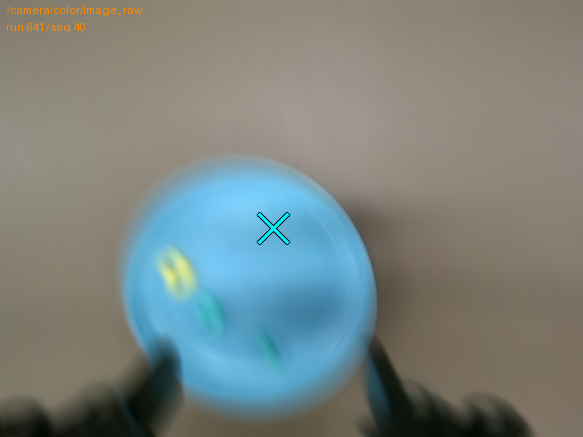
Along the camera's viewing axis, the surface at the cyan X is 28.6 centimeters out.
